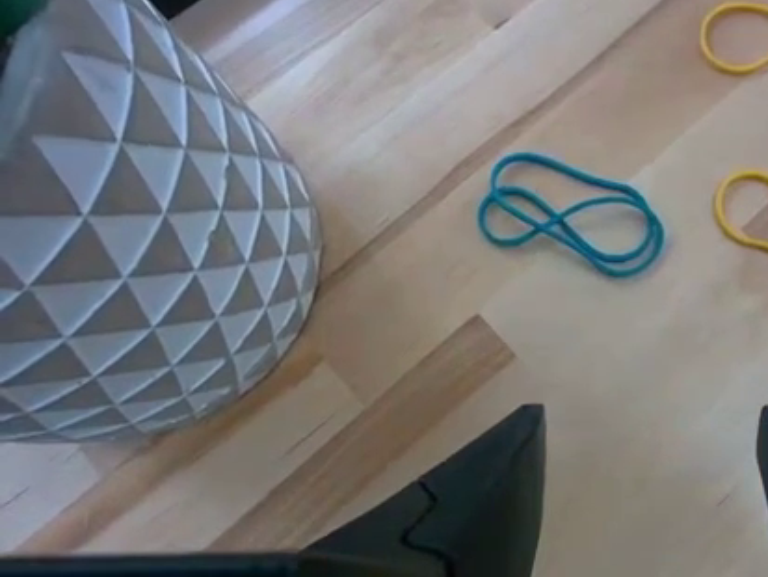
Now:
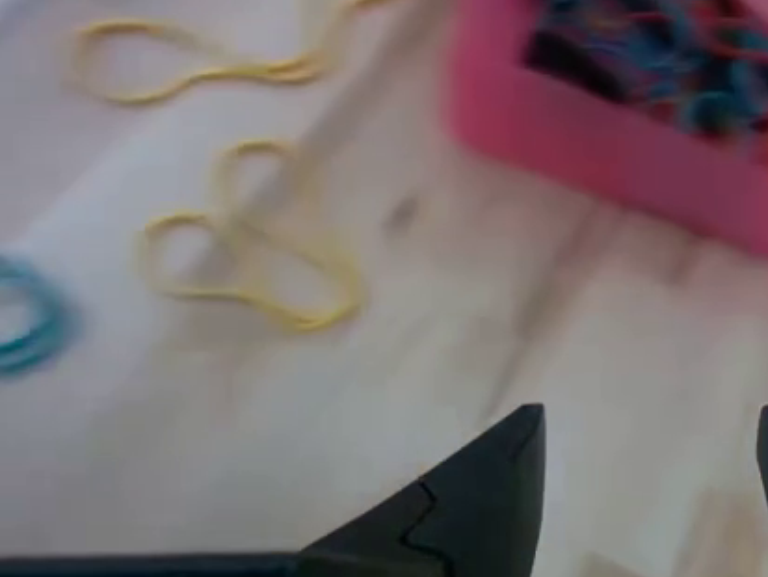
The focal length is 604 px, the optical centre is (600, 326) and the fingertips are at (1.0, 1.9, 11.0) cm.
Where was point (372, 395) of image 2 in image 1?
out of view
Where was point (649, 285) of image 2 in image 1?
out of view
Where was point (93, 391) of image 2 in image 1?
[665, 308]
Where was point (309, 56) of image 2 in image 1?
out of view
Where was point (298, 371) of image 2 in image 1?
out of view
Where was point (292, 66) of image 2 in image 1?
out of view
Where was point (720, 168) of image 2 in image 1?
out of view
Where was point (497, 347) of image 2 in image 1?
out of view
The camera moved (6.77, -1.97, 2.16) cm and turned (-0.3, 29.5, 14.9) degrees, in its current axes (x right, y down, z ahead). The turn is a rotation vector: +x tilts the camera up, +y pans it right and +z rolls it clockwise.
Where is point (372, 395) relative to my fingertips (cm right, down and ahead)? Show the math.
Match in image 1: out of view, so can't triangulate
Estimated depth: about 22.1 cm
Right of the camera = (x - centre x) * depth / focal length = (372 - 600) * 22.1 / 604 = -8.3 cm
Down from the camera = (y - centre y) * depth / focal length = (395 - 326) * 22.1 / 604 = 2.5 cm
From the fingertips = (right, down, depth) - fingertips = (-8.3, 2.5, 22.1) - (1.0, 1.9, 11.0) = (-9.3, 0.6, 11.1) cm
Would closing now pinch that exact spot? no
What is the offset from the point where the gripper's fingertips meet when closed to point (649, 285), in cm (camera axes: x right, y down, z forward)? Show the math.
Match in image 1: out of view, so can't triangulate
Estimated depth: about 28.7 cm
Right of the camera = (x - centre x) * depth / focal length = (649 - 600) * 28.7 / 604 = 2.3 cm
Down from the camera = (y - centre y) * depth / focal length = (285 - 326) * 28.7 / 604 = -1.9 cm
From the fingertips = (right, down, depth) - fingertips = (2.3, -1.9, 28.7) - (1.0, 1.9, 11.0) = (1.3, -3.8, 17.7) cm
Would closing now pinch that exact spot? no
